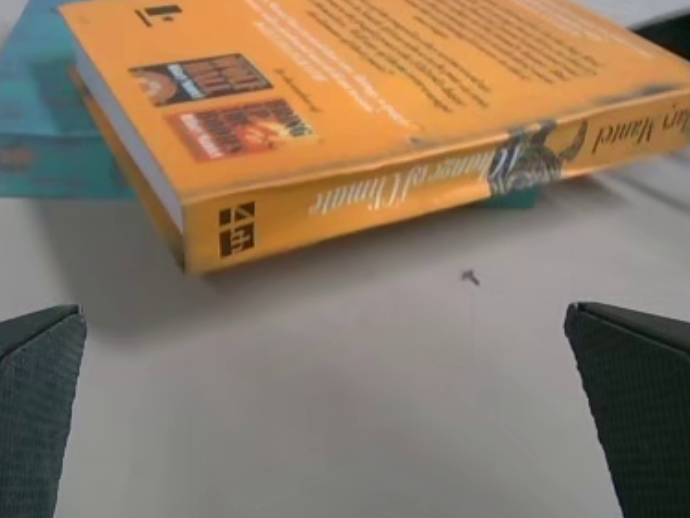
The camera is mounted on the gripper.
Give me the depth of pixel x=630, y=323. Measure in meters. That's 0.093 m.
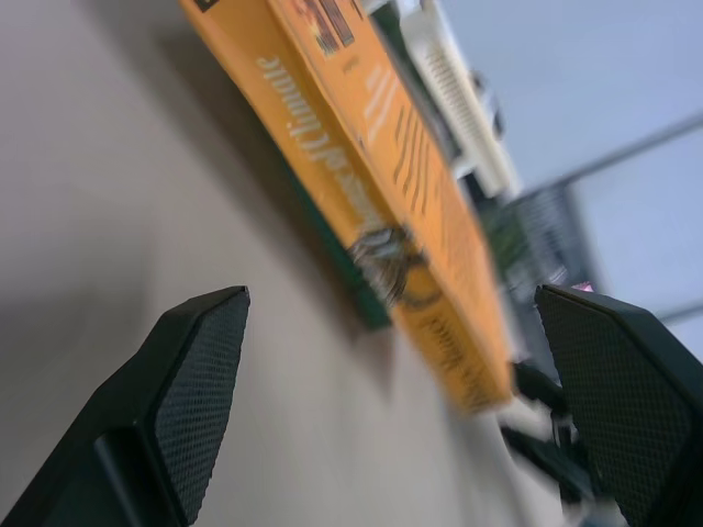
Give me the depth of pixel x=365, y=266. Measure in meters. That's 0.185 m.
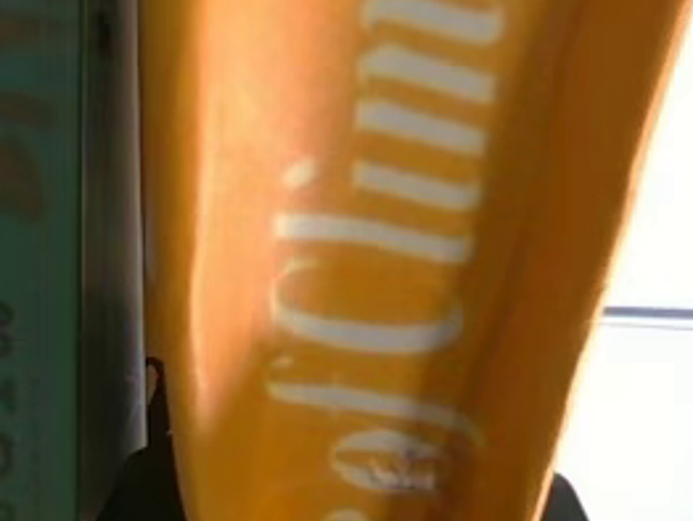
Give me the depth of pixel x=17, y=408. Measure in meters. That's 0.089 m.
